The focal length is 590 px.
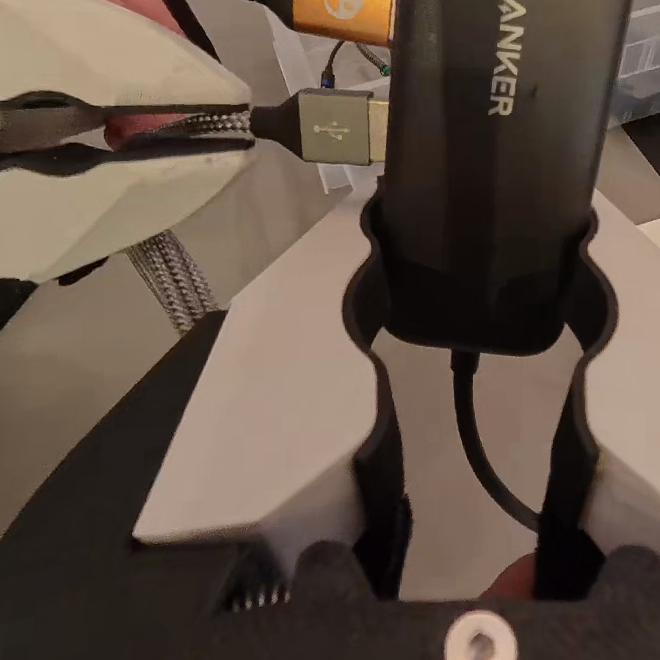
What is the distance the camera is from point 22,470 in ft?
1.170

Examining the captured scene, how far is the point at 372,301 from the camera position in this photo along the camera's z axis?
0.344 feet

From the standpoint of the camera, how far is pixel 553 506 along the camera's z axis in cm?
27.0

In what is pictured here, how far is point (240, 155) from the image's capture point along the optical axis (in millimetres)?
121

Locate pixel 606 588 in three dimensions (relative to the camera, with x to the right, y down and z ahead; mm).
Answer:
(27, 25, 57)

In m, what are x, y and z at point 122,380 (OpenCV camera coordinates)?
(-0.106, 0.023, 0.370)

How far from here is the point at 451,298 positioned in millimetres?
114

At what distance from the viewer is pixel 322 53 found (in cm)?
48.2

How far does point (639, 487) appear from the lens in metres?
0.063

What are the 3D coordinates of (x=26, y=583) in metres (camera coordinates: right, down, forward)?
(-0.027, 0.023, 0.071)

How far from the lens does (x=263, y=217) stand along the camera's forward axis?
0.406 meters

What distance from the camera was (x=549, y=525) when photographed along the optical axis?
26.8 cm
